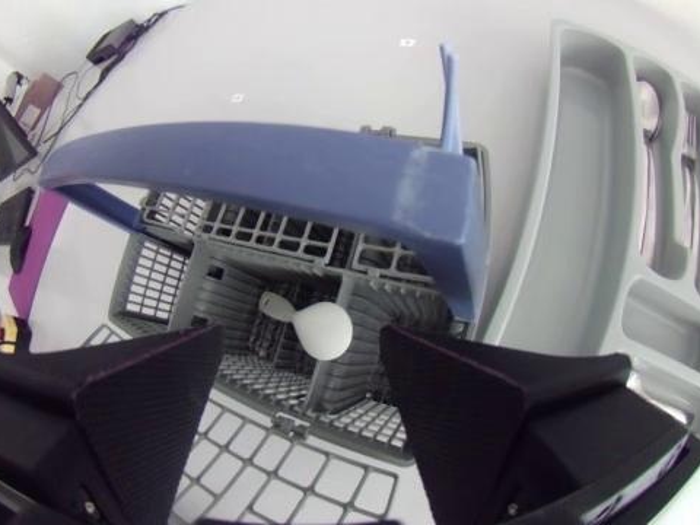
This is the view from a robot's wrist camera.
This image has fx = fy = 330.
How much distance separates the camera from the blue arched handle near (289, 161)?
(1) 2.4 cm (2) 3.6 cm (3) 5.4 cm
(3)
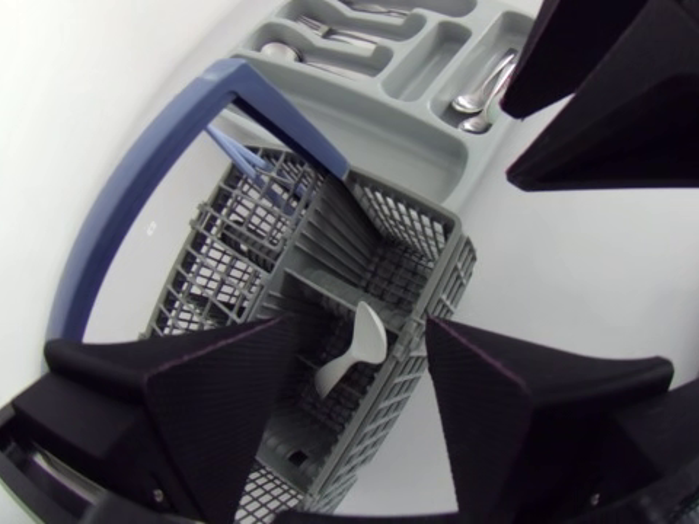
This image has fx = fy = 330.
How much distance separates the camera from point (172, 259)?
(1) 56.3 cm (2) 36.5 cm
(2)
